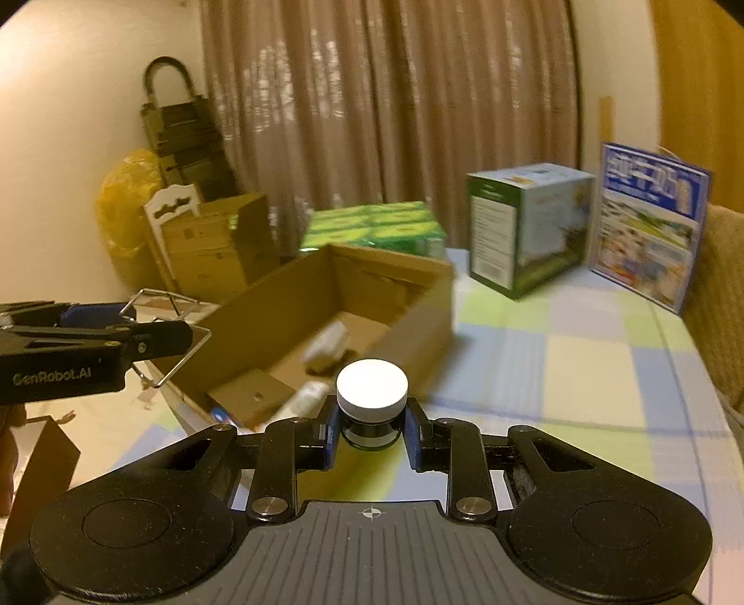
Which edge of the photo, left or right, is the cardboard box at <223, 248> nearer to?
left
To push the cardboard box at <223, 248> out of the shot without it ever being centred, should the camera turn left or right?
right
